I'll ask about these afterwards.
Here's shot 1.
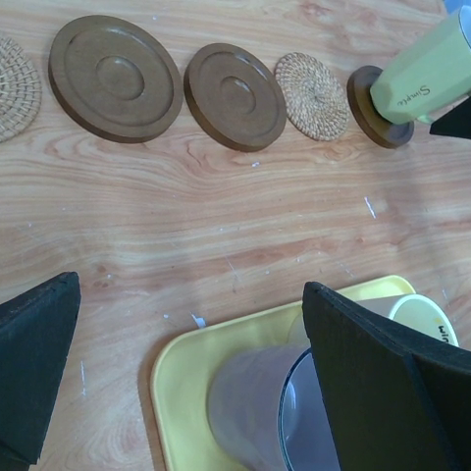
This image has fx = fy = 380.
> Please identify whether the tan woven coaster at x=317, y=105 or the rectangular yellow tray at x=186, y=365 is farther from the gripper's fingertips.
tan woven coaster
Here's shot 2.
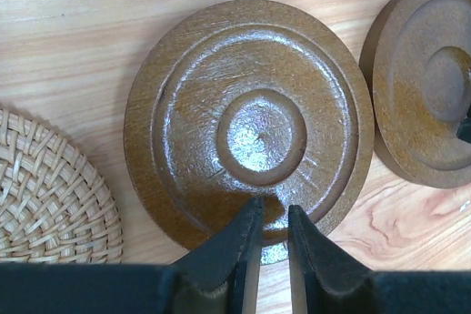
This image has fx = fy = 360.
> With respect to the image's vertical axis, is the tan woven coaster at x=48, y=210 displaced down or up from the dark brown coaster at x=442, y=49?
down
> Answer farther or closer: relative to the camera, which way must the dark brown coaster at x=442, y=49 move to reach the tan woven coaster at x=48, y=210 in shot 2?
closer
